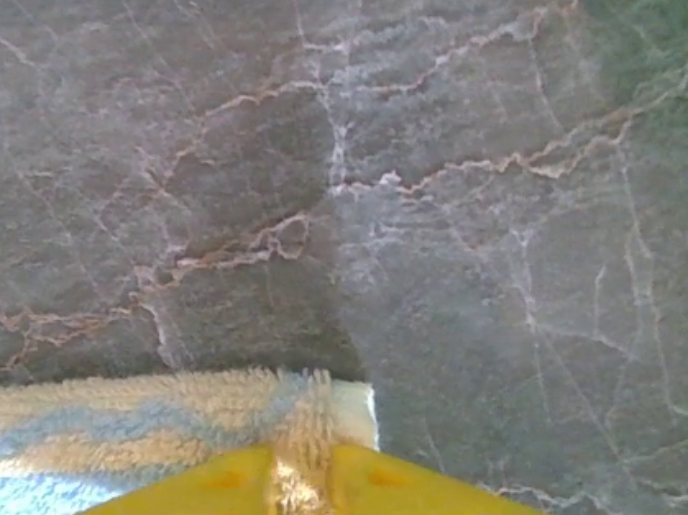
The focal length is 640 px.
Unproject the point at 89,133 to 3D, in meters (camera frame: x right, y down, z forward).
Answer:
(-0.037, -0.018, 0.090)

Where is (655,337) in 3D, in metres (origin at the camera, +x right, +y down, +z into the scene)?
(0.045, 0.011, 0.096)

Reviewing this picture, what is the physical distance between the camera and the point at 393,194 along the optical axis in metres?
0.092

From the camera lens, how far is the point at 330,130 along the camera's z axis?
9.0 cm

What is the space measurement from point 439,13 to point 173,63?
0.123ft

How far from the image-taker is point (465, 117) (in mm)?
90

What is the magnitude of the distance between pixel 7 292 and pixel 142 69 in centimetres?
4.0

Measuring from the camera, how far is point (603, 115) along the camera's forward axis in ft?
0.296

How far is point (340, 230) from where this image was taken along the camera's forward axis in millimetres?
93

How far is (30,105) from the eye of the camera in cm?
8.9

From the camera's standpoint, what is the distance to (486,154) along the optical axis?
0.091m

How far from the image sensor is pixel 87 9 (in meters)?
0.087

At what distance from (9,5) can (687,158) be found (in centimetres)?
9.8

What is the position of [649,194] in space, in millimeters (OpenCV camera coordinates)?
(43, -9, 92)

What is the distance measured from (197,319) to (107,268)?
1.5 centimetres

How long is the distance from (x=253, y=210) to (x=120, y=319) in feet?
0.086

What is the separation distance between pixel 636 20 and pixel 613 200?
2.5 centimetres

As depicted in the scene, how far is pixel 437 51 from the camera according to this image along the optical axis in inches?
3.48
